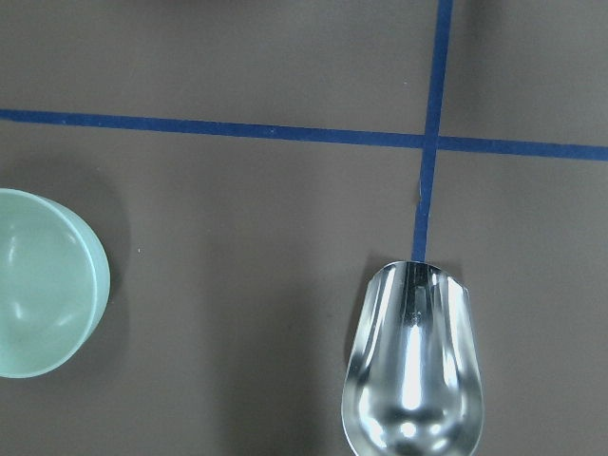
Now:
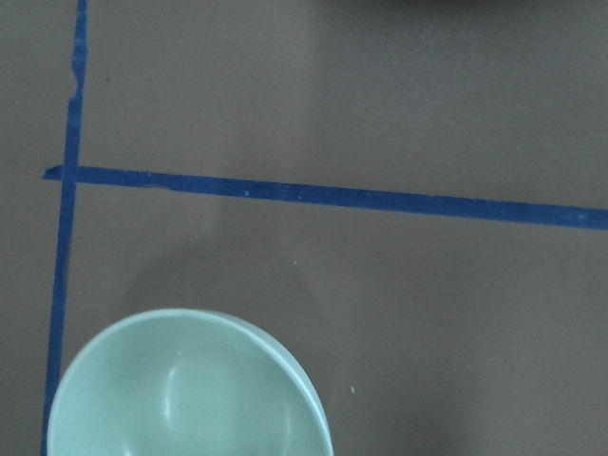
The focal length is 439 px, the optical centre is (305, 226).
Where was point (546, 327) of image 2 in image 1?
[253, 202]
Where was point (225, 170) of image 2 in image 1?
[48, 105]
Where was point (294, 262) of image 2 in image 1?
[98, 168]
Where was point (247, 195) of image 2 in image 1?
[64, 122]
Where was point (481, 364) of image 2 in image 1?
[216, 228]
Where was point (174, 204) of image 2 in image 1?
[15, 131]
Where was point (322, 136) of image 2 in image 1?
[111, 81]
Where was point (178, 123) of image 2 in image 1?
[14, 73]
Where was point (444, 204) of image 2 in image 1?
[190, 126]
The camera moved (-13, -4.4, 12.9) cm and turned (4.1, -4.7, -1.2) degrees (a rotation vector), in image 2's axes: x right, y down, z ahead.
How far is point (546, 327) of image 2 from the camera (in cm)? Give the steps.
Match in image 1: (253, 202)
Lens distortion: small
With the camera's turn undone = (253, 202) rotated by (-4.1, 4.7, 1.2) degrees = (289, 233)
Shift in x = 289 − 546 = -257 px
Pixels from centre = 289 − 305 = -16 px
Depth = (focal length × move right − pixels from centre × move ahead) / shift = (439 × (-13) − (-16) × 12.9) / (-257) = (-5707 − (-206.4)) / (-257) = -5500.6 / (-257) = 21.4 cm
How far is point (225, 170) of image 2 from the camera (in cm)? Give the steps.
Match in image 1: (48, 105)
Lens distortion: small
With the camera's turn undone = (48, 105) rotated by (-4.1, 4.7, 1.2) degrees = (100, 138)
Shift in x = 100 − 225 = -125 px
Pixels from centre = 100 − 305 = -205 px
Depth = (focal length × move right − pixels from centre × move ahead) / shift = (439 × (-13) − (-205) × 12.9) / (-125) = (-5707 − (-2644.5)) / (-125) = -3062.5 / (-125) = 24.5 cm
